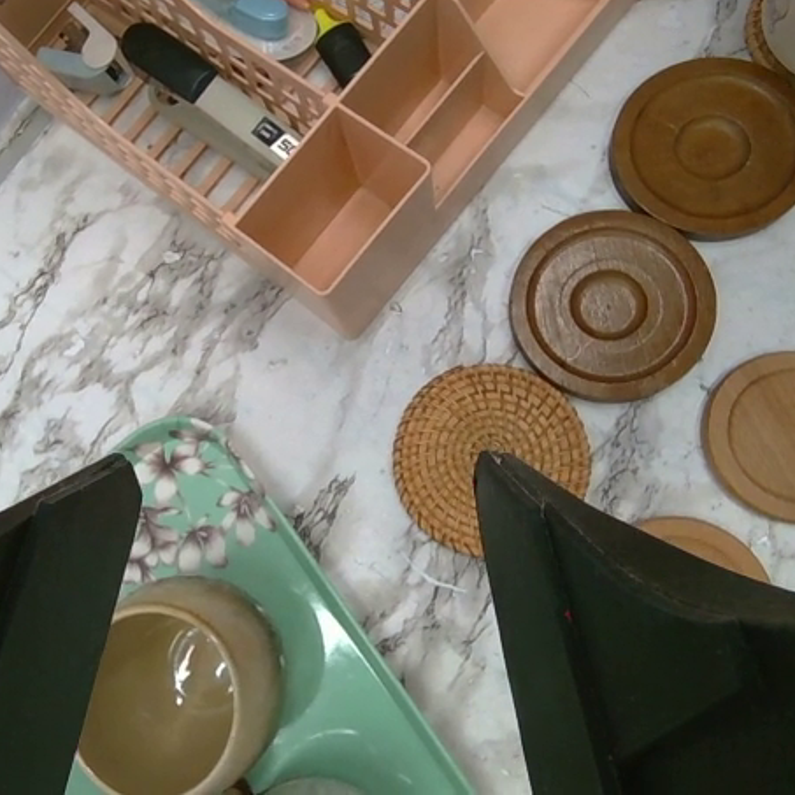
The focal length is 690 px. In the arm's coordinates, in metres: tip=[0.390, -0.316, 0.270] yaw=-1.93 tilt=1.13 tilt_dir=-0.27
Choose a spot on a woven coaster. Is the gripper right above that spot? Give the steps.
Woven coaster: pixel (474, 409)
Going straight down, the gripper lands at: (405, 523)
Error right in the picture: about 0.042 m
Error up in the picture: about 0.062 m
Picture right, in the arm's axes = (cos(yaw), sin(yaw)) = (cos(-1.93), sin(-1.93)) = (-0.352, -0.936)
Picture up, in the arm's axes = (-sin(yaw), cos(yaw)) = (0.936, -0.352)
Move = error right * picture right + error up * picture up = 0.042 * (-0.352, -0.936) + 0.062 * (0.936, -0.352) = (0.043, -0.061) m
Goal = tip + move = (0.390, -0.316) + (0.043, -0.061) = (0.433, -0.377) m
Distance to move = sqrt(0.043^2 + (-0.061)^2) = 0.075 m
Lined up (within 0.02 m)? 0.075 >= 0.02, so no
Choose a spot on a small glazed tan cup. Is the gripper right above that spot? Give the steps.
Small glazed tan cup: pixel (185, 702)
Going straight down, the gripper lands at: (405, 523)
Error right in the picture: about -0.120 m
Error up in the picture: about -0.095 m
Picture right, in the arm's axes = (cos(yaw), sin(yaw)) = (cos(-1.93), sin(-1.93)) = (-0.352, -0.936)
Picture up, in the arm's axes = (-sin(yaw), cos(yaw)) = (0.936, -0.352)
Move = error right * picture right + error up * picture up = -0.120 * (-0.352, -0.936) + (-0.095) * (0.936, -0.352) = (-0.047, 0.146) m
Goal = tip + move = (0.390, -0.316) + (-0.047, 0.146) = (0.343, -0.170) m
Distance to move = sqrt((-0.047)^2 + 0.146^2) = 0.153 m
Lined up (within 0.02 m)? 0.153 >= 0.02, so no
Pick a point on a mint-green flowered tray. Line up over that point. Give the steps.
Mint-green flowered tray: pixel (353, 729)
Going straight down, the gripper lands at: (405, 523)
Error right in the picture: about -0.030 m
Error up in the picture: about -0.108 m
Picture right, in the arm's axes = (cos(yaw), sin(yaw)) = (cos(-1.93), sin(-1.93)) = (-0.352, -0.936)
Picture up, in the arm's axes = (-sin(yaw), cos(yaw)) = (0.936, -0.352)
Move = error right * picture right + error up * picture up = -0.030 * (-0.352, -0.936) + (-0.108) * (0.936, -0.352) = (-0.091, 0.066) m
Goal = tip + move = (0.390, -0.316) + (-0.091, 0.066) = (0.299, -0.250) m
Distance to move = sqrt((-0.091)^2 + 0.066^2) = 0.112 m
Lined up before moving (within 0.02 m)? 0.112 >= 0.02, so no
